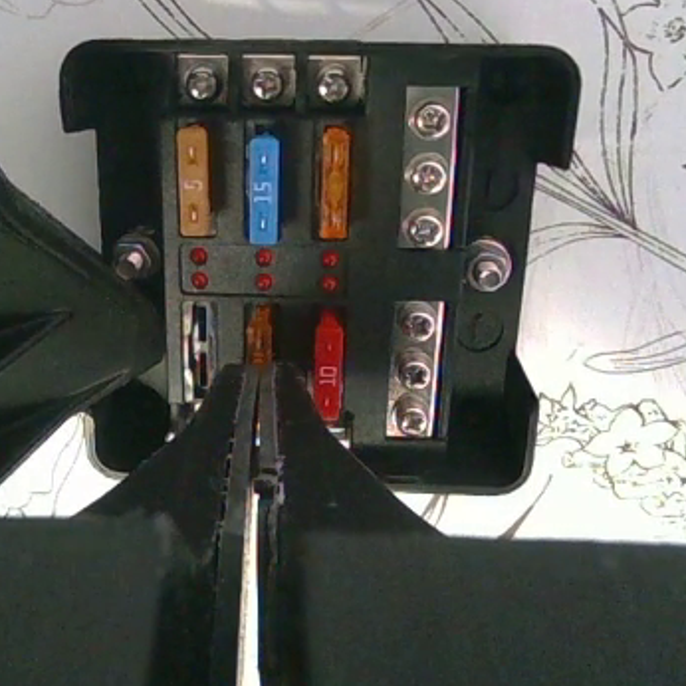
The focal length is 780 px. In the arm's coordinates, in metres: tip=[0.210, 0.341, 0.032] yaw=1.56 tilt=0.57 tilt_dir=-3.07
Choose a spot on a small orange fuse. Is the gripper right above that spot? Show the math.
Small orange fuse: at (260, 334)
Spot straight below the gripper: (249, 323)
Error right in the picture ≈ 0.005 m
Error up in the picture ≈ 0.008 m
Picture right, in the arm's axes = (cos(yaw), sin(yaw)) = (cos(1.56), sin(1.56)) = (0.011, 1.000)
Picture up, in the arm's axes = (-sin(yaw), cos(yaw)) = (-1.000, 0.011)
Move = error right · picture right + error up · picture up = 0.005 · (0.011, 1.000) + 0.008 · (-1.000, 0.011) = (-0.008, 0.005) m
New position = tip + move = (0.210, 0.341) + (-0.008, 0.005) = (0.202, 0.346) m
Length of the move = √((-0.008)² + 0.005²) = 0.009 m
Lined up (within 0.02 m)? 0.009 < 0.02, so yes
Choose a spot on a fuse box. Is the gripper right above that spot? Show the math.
Fuse box: at (310, 268)
Spot straight below the gripper: (249, 323)
Error right in the picture ≈ 0.014 m
Error up in the picture ≈ 0.021 m
Picture right, in the arm's axes = (cos(yaw), sin(yaw)) = (cos(1.56), sin(1.56)) = (0.011, 1.000)
Picture up, in the arm's axes = (-sin(yaw), cos(yaw)) = (-1.000, 0.011)
Move = error right · picture right + error up · picture up = 0.014 · (0.011, 1.000) + 0.021 · (-1.000, 0.011) = (-0.021, 0.014) m
New position = tip + move = (0.210, 0.341) + (-0.021, 0.014) = (0.189, 0.355) m
Length of the move = √((-0.021)² + 0.014²) = 0.025 m
Lined up (within 0.02 m)? 0.025 ≥ 0.02, so no
